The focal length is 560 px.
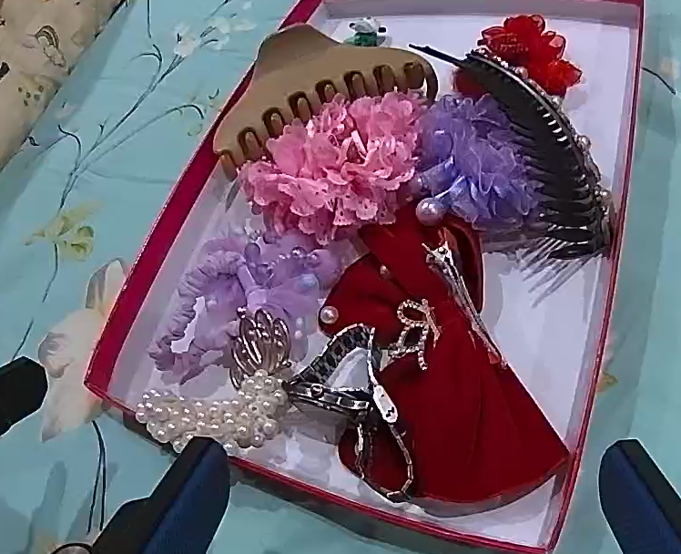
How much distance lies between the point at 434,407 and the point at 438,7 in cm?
24.8

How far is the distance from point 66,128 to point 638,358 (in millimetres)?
438

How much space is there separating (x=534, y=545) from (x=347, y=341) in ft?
0.338

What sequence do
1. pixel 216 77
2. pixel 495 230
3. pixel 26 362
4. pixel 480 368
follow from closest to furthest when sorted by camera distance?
pixel 26 362
pixel 480 368
pixel 495 230
pixel 216 77

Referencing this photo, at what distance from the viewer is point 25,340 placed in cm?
30.1

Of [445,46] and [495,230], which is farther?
[445,46]

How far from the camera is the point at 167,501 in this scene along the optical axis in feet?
0.304

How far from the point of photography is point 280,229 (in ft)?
0.825

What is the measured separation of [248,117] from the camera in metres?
0.261

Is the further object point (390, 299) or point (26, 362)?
point (390, 299)

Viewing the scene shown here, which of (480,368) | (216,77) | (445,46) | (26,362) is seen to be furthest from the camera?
(216,77)

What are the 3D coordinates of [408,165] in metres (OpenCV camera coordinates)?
(0.028, -0.047, 0.231)

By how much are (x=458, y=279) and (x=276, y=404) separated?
0.082 meters

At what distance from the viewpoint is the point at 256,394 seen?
210mm

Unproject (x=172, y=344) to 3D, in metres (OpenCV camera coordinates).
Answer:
(-0.074, 0.029, 0.238)

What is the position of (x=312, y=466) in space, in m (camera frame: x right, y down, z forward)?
(-0.012, 0.073, 0.209)

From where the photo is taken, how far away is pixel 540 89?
0.231 m

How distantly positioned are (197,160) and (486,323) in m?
0.172

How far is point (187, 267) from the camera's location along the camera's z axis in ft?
0.934

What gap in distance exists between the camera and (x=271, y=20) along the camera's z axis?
14.57 inches

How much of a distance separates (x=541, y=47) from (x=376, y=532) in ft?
0.763

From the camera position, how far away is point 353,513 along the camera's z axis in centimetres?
19.2

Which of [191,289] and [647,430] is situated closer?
[647,430]
